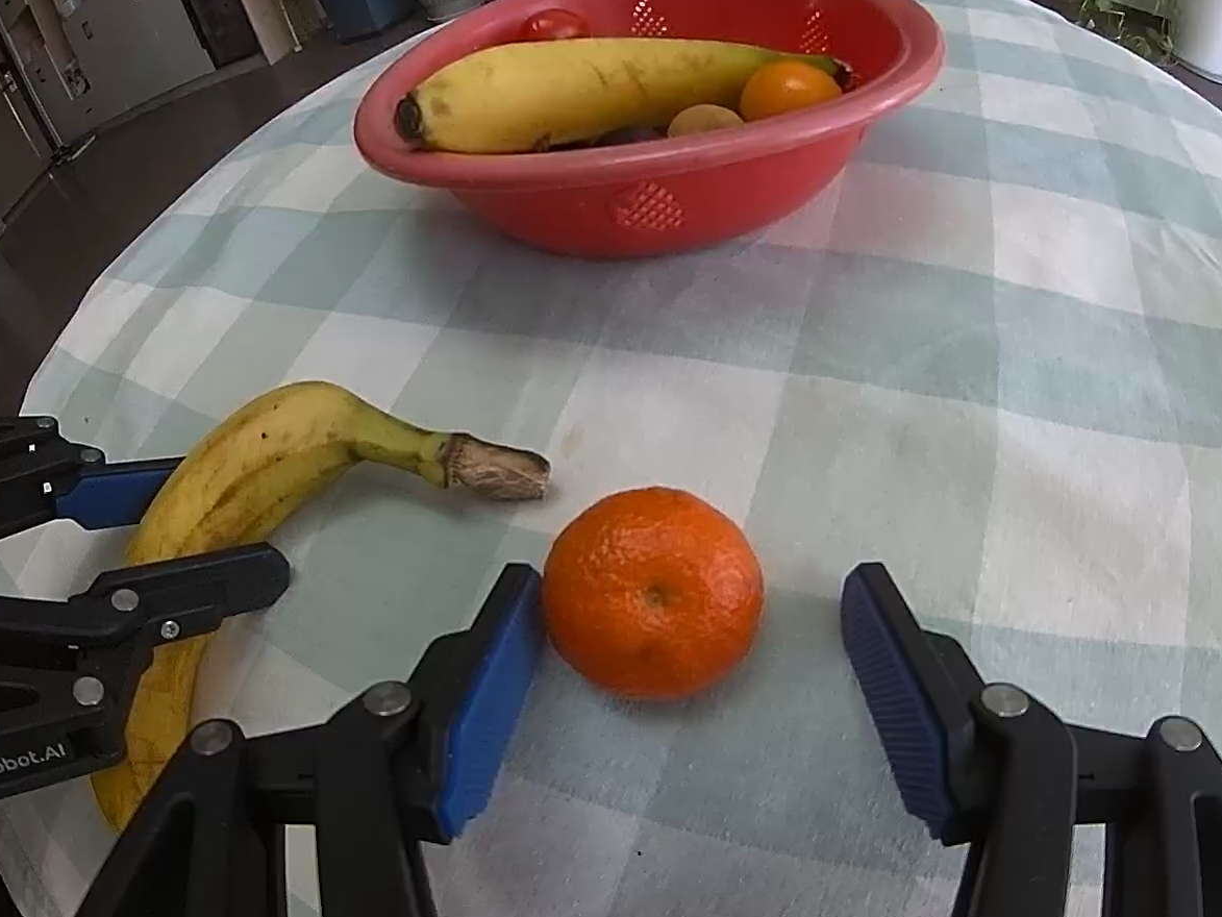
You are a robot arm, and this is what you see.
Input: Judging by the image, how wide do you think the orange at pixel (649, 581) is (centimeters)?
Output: 3.9 centimeters.
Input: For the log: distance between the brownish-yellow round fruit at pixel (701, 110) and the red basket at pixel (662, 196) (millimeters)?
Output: 73 millimeters.
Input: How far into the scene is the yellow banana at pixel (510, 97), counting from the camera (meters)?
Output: 0.153 meters.
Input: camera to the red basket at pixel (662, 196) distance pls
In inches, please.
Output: 6.0 inches.
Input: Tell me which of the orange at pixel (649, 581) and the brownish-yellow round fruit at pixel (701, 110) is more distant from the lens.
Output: The brownish-yellow round fruit.
